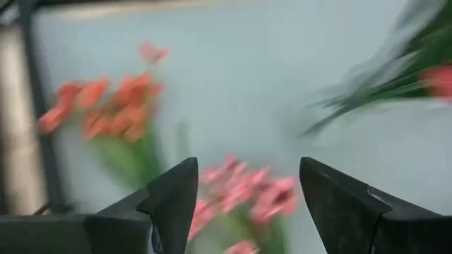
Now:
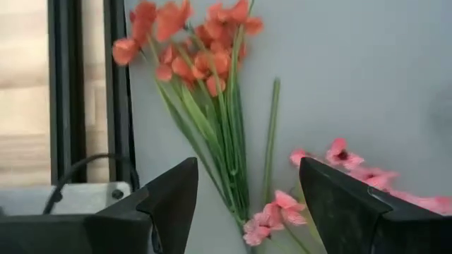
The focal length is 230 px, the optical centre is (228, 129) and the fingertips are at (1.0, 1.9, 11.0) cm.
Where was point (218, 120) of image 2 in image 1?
[141, 158]
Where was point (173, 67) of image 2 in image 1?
[95, 127]
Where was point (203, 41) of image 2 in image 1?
[119, 104]
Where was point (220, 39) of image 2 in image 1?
[134, 101]
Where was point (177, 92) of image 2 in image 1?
[104, 144]
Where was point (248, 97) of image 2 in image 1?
[163, 138]
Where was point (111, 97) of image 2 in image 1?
[42, 158]
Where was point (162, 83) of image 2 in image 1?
[89, 140]
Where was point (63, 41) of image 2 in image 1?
out of view
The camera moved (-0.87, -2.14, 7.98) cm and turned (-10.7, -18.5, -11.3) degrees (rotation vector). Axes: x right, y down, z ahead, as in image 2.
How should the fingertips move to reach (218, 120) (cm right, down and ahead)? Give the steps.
Same point in image 1: (141, 158)
Lens distortion: small
With the camera's turn undone = (141, 158) rotated by (10.7, 18.5, 11.3) degrees = (219, 105)
Disparity in y = 105 - 120 = -15 px
Pixels from centre = 105 - 129 = -24 px
Depth = (focal length * move down - pixels from centre * move ahead) / disparity = (230 * (-2.14) - (-24) * 7.98) / (-15) = (-492.2 - (-191.52)) / (-15) = -300.68 / (-15) = 20.0 cm
Right of the camera = (x - centre x) * depth / focal length = (218 - 228) * 20.0 / 230 = -0.9 cm
Down from the camera = (y - centre y) * depth / focal length = (120 - 129) * 20.0 / 230 = -0.8 cm
Offset = (right, down, depth) - fingertips = (-0.9, -0.8, 20.0) - (1.0, 1.9, 11.0) = (-1.9, -2.7, 9.0) cm
Would the fingertips close on that exact spot? no
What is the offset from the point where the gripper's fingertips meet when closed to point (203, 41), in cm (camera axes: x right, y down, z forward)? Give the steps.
Same point in image 1: (119, 104)
Lens distortion: small
With the camera's turn undone = (119, 104) rotated by (10.7, 18.5, 11.3) degrees = (208, 50)
Disparity in y = 50 - 41 = 9 px, too small to triangulate
Depth: about 20.2 cm
Right of the camera = (x - centre x) * depth / focal length = (203 - 228) * 20.2 / 230 = -2.2 cm
Down from the camera = (y - centre y) * depth / focal length = (41 - 129) * 20.2 / 230 = -7.7 cm
Offset = (right, down, depth) - fingertips = (-2.2, -7.7, 20.2) - (1.0, 1.9, 11.0) = (-3.2, -9.6, 9.2) cm
Would the fingertips close on that exact spot? no
